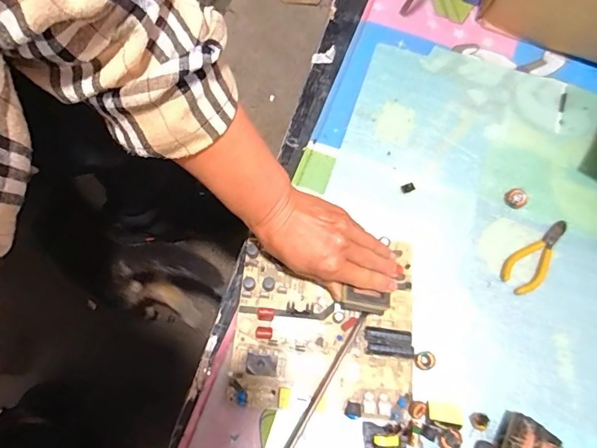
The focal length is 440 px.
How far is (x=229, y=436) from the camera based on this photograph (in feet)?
1.355

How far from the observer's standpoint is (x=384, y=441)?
40.4 centimetres

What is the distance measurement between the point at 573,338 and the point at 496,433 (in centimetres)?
13.2

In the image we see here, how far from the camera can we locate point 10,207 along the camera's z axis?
26.7 cm

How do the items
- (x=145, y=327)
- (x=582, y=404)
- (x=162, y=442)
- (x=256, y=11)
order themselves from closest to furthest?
(x=582, y=404)
(x=162, y=442)
(x=145, y=327)
(x=256, y=11)

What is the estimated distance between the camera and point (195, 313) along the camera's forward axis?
2.245 ft

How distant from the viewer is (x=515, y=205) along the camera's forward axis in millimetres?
510

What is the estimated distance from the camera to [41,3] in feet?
0.696

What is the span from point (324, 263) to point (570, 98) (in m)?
0.418

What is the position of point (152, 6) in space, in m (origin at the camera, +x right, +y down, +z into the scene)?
(-0.085, -0.127, 0.257)

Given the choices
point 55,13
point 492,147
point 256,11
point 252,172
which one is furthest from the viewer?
point 256,11

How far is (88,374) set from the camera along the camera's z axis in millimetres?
699

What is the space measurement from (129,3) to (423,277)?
0.372m

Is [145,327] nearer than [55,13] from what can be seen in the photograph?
No

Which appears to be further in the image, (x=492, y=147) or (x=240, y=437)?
(x=492, y=147)

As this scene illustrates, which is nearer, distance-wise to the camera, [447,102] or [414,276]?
[414,276]

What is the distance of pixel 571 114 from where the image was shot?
22.08 inches

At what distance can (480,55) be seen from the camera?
1.936 feet

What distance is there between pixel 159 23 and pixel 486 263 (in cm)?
39.9

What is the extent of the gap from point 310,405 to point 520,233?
303mm

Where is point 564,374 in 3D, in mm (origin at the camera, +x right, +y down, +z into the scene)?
(270, 153, 447)

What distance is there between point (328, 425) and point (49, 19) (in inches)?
15.14

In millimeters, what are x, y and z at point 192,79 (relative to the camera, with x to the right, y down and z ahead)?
(-71, -97, 297)
